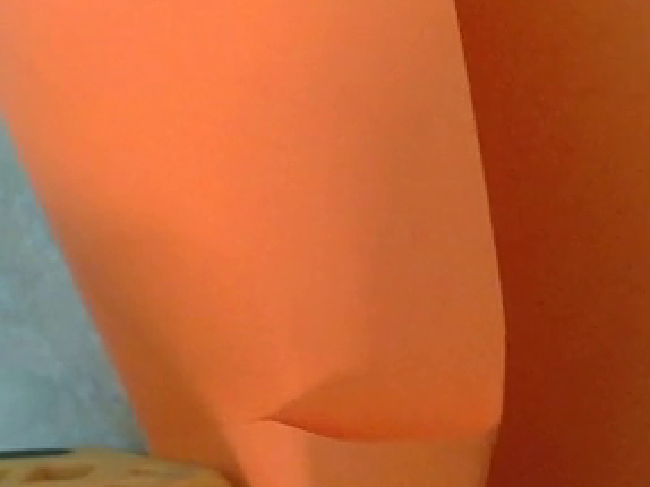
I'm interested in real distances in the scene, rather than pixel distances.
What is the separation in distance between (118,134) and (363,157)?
0.042 m

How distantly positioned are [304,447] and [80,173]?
5.1 centimetres

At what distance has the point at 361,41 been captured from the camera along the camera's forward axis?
8.5 centimetres

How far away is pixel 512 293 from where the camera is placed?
8.0 cm

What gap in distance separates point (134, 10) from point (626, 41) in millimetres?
61

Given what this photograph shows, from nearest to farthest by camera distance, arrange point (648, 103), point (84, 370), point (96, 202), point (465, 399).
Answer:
point (648, 103), point (465, 399), point (96, 202), point (84, 370)

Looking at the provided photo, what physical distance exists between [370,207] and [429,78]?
0.051ft

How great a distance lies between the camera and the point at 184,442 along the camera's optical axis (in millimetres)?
130

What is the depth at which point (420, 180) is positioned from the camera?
3.32 inches

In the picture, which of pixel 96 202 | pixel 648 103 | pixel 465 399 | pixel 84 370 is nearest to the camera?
pixel 648 103

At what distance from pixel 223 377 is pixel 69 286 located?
0.038m

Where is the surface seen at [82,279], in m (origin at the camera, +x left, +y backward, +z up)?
(0.037, -0.137, -0.006)

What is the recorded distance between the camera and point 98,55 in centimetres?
11.5

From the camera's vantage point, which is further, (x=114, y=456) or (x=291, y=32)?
(x=114, y=456)

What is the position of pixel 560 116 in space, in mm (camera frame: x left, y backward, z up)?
(-19, -72, 10)

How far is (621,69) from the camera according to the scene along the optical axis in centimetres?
6.8

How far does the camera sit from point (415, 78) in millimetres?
81

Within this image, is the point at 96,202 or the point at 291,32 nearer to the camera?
the point at 291,32

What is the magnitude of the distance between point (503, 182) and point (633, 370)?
0.019m

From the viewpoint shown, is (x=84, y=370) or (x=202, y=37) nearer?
(x=202, y=37)

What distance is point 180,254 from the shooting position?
117mm

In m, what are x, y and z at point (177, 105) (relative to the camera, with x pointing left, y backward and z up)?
(0.017, -0.107, 0.016)

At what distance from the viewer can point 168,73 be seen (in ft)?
0.349
